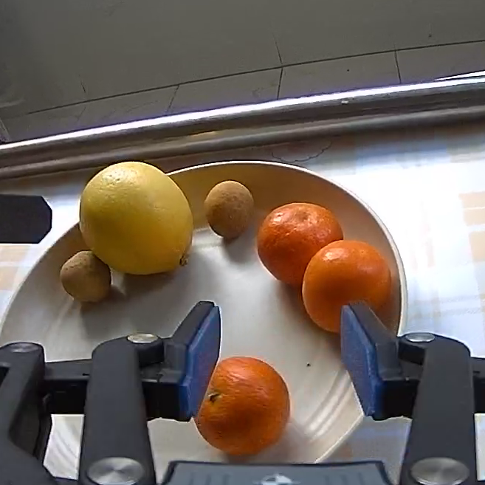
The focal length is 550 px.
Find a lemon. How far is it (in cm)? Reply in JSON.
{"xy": [134, 215], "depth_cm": 25.7}
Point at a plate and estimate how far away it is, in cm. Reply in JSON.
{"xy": [262, 315], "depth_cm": 24.8}
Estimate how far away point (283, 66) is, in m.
1.432
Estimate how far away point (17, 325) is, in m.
0.250
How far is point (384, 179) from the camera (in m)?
0.304
